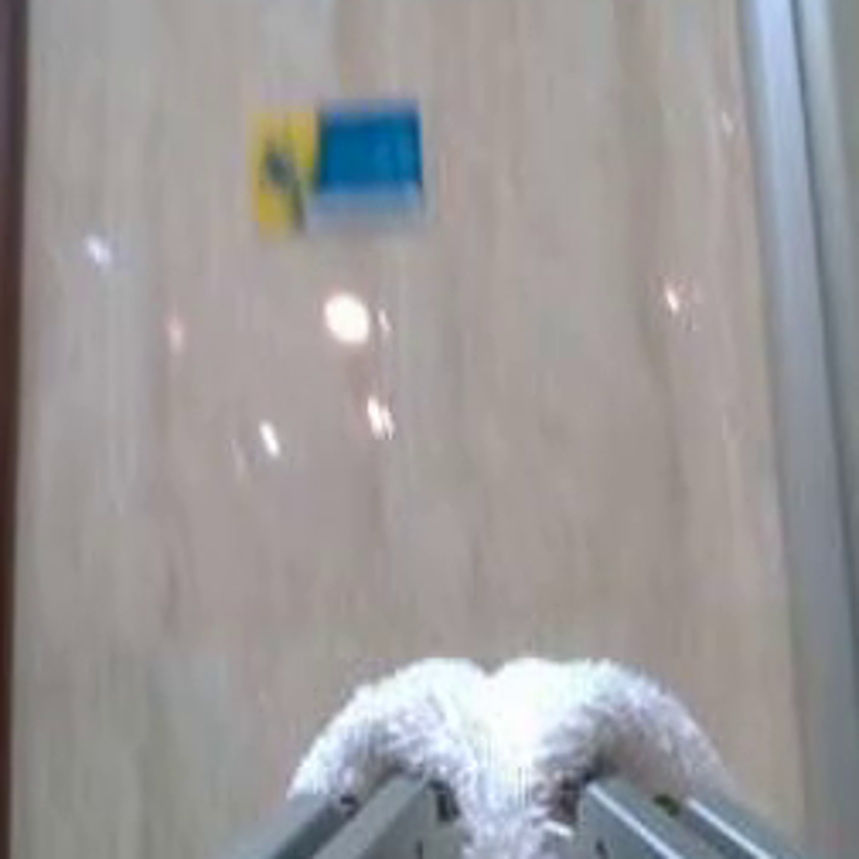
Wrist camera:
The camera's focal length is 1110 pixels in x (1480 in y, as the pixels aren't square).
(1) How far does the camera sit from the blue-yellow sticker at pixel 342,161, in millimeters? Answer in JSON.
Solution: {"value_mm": 775}
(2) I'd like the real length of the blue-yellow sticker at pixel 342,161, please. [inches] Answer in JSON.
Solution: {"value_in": 4.6}
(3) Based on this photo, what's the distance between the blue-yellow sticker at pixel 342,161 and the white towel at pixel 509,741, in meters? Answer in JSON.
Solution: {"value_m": 0.623}
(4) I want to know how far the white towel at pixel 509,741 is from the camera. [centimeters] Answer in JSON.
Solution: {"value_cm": 18.0}
